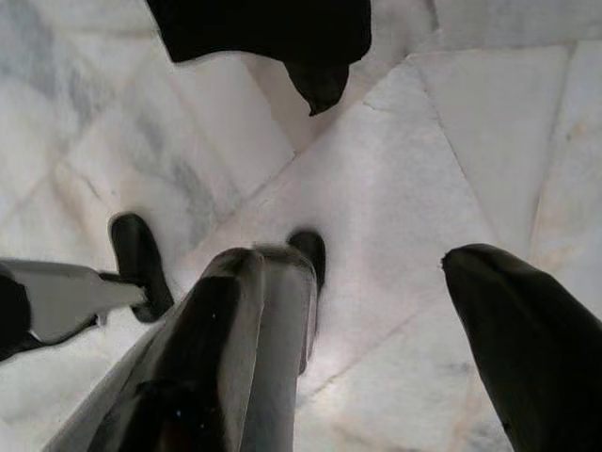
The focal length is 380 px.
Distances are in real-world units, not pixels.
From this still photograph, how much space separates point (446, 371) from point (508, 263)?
621mm

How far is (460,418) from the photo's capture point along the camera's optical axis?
2.058 feet

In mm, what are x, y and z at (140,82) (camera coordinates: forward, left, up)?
(641, 270, 234)

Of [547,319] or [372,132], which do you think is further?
[372,132]

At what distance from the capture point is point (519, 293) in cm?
7.1

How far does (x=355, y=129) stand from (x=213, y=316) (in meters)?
0.578

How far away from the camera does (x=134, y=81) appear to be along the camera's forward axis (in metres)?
0.642

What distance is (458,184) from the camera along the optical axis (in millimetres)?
606

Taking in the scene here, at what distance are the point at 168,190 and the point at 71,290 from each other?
0.278 m

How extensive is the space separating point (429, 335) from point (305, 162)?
34.6cm

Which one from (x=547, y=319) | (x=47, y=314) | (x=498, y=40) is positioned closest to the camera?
(x=547, y=319)

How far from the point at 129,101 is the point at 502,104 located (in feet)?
1.992

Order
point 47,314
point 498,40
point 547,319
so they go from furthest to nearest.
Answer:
point 498,40, point 47,314, point 547,319

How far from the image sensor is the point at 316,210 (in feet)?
2.054

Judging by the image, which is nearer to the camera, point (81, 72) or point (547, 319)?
point (547, 319)

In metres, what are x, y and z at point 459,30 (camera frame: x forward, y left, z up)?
(0.590, -0.245, 0.295)

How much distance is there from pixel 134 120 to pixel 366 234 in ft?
1.421

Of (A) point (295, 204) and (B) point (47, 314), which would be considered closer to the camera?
(B) point (47, 314)

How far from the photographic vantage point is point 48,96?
2.174 feet

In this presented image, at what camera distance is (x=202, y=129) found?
636 millimetres

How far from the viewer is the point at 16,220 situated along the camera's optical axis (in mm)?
689

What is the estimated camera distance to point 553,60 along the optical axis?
585 mm

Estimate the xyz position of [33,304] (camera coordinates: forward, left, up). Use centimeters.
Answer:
(36.5, 25.7, -7.9)
